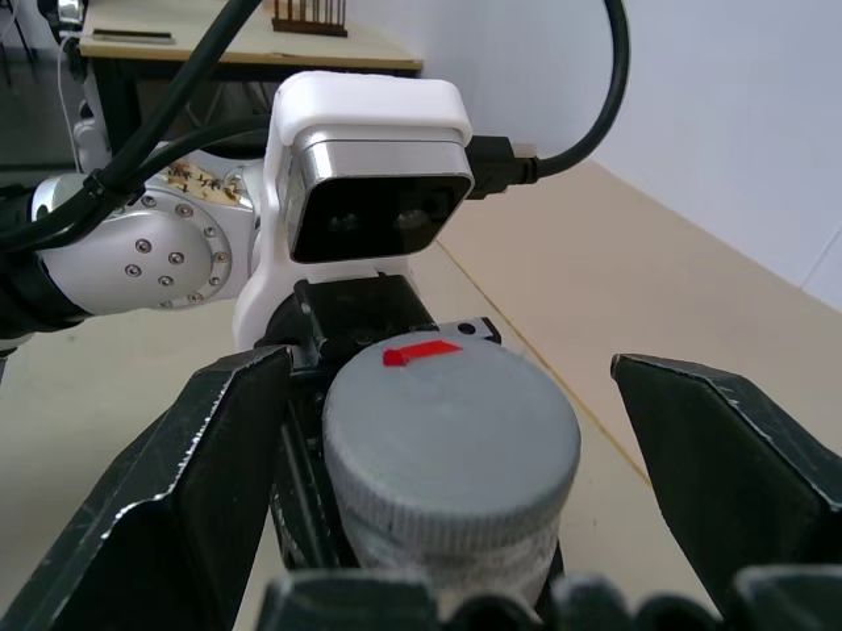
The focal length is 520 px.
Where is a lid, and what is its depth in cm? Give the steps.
Pixel: (450, 426)
Endpoints: (325, 442), (579, 442)
Size in the image = 579 − 325 = 254 px
Physical size ≈ 4.6 cm
Depth = focal length × physical size ÷ size in the image = 520 × 4.6 ÷ 254 = 9.4 cm
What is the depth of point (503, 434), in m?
0.091
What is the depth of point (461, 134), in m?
0.125
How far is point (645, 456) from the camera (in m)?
0.090
